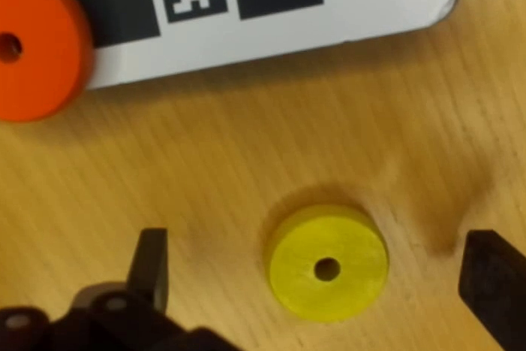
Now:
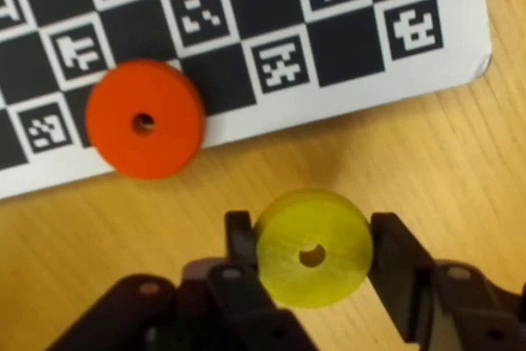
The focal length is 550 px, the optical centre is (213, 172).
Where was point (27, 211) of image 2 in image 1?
out of view
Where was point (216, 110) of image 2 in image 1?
[108, 39]
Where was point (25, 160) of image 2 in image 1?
out of view
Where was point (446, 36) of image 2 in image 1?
out of view
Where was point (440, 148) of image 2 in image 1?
[391, 116]
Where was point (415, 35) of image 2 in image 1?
out of view
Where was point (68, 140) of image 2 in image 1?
out of view
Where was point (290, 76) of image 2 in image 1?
[204, 2]
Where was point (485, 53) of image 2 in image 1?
out of view
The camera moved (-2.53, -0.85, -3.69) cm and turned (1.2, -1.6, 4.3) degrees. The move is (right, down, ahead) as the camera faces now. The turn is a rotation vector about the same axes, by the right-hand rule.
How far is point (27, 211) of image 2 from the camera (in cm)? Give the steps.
In image 1: out of view, so can't triangulate
Depth ≈ 20.4 cm
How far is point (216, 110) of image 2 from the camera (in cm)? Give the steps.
In image 1: (108, 39)
Lens distortion: small
Without the rotation = (108, 39) rotated by (-1.2, 1.6, -4.3) degrees = (115, 59)
Shift in x = 115 − 216 = -101 px
Pixels from centre = 115 − 213 = -98 px
Depth = (focal length × move right − pixels from centre × move ahead) ÷ shift = (550 × (-2.53) − (-98) × (-3.69)) ÷ (-101) = (-1391.5 − 361.62) ÷ (-101) = -1753.12 ÷ (-101) = 17.4 cm
